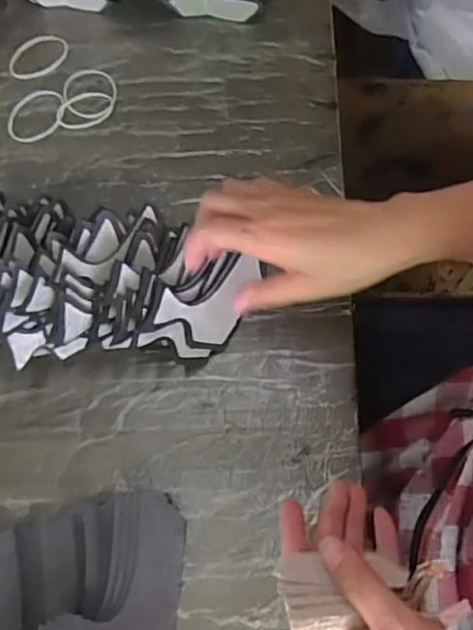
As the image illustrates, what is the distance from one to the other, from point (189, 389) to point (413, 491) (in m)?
0.193

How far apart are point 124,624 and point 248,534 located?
8.9 cm

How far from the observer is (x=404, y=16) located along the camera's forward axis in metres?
0.788

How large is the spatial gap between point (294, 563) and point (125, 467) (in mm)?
159

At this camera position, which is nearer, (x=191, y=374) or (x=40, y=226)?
(x=191, y=374)

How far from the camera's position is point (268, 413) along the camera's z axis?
1.390 ft

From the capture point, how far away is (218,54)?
0.587 m

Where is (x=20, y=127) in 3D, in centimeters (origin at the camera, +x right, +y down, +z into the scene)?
(-20.1, -17.8, 57.8)

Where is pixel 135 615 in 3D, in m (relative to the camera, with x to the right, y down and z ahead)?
(-0.059, 0.183, 0.372)

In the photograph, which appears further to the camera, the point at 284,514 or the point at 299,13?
the point at 299,13

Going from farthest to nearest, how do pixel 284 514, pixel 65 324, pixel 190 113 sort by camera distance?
pixel 190 113, pixel 65 324, pixel 284 514

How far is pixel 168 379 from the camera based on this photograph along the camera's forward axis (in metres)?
0.449

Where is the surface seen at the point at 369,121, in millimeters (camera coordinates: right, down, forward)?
(177, -253, 742)

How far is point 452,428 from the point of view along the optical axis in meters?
0.443

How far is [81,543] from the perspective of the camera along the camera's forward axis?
0.397 m

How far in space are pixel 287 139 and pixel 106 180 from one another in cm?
16.7

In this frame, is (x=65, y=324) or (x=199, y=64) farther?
(x=199, y=64)

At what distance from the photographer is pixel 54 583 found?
385 mm

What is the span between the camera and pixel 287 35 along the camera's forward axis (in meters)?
0.586

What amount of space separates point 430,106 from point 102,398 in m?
0.541

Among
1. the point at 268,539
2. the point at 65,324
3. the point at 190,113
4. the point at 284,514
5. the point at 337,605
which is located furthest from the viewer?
the point at 190,113

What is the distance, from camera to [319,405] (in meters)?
0.419

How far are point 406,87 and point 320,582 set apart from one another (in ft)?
1.962
